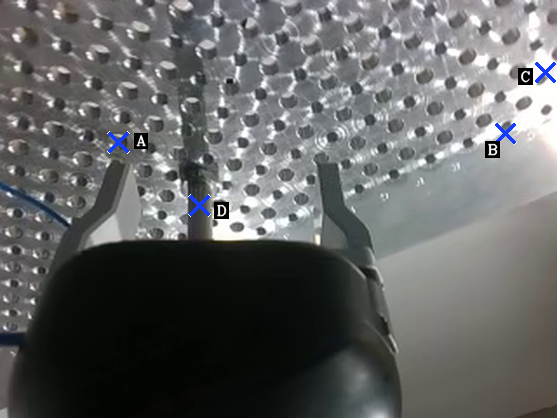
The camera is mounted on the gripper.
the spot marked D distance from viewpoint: 24.5cm
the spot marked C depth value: 25.0cm
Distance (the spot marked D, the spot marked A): 4.9cm
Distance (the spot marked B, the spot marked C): 3.5cm
